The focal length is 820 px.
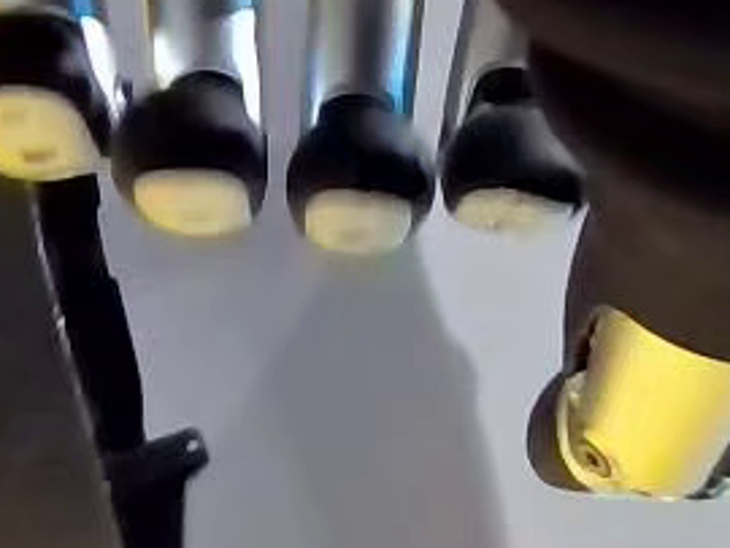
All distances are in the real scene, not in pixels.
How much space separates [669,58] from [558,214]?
0.073 meters

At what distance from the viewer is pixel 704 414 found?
0.284 feet

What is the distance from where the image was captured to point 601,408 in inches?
3.85

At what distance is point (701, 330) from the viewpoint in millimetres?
78

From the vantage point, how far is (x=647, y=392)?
3.50 inches

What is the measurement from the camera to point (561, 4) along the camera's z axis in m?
0.059

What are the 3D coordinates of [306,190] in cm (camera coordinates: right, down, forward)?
(-0.9, -1.3, 12.9)

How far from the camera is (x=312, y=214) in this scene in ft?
0.430

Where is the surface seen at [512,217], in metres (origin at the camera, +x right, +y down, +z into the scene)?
(0.023, -0.009, 0.129)

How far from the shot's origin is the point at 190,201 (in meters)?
0.123

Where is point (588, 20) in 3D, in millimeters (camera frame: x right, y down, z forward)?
(16, -18, 58)

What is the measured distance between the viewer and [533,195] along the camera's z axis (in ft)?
0.412

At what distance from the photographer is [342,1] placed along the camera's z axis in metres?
0.119

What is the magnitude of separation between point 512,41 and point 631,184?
1.95 inches
